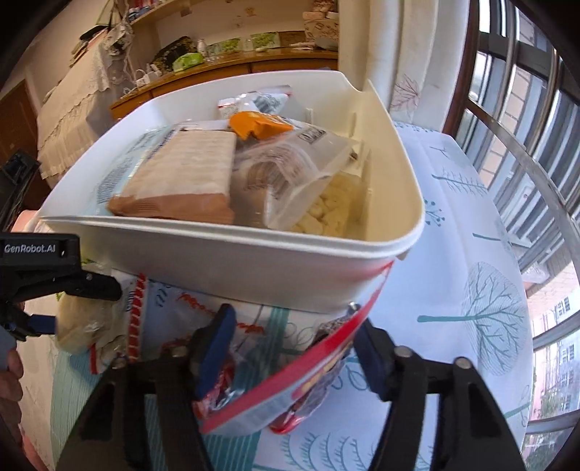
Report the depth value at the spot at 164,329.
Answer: It's about 13.4 cm away.
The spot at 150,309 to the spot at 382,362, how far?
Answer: They're about 16.2 cm apart.
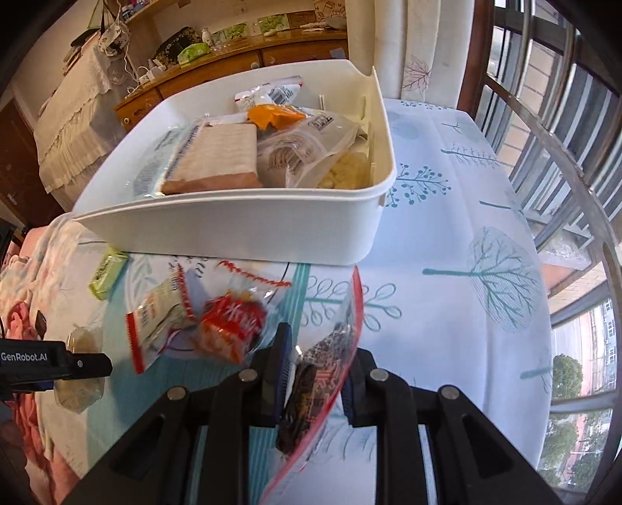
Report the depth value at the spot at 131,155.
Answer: It's about 22.3 cm away.
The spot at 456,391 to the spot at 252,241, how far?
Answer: They're about 14.3 cm apart.
